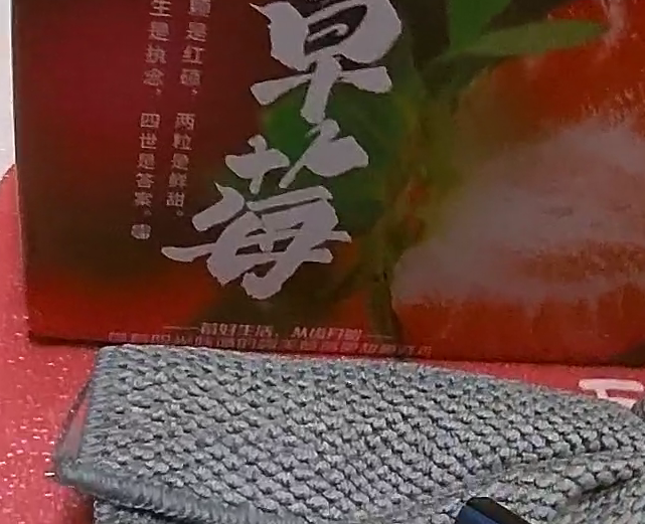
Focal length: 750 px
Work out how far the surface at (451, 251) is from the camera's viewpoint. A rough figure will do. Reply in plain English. Along the camera's viewing axis, the surface at (451, 251) is 184 millimeters out.
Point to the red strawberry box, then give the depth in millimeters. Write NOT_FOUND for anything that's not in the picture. (425, 103), 154 millimeters
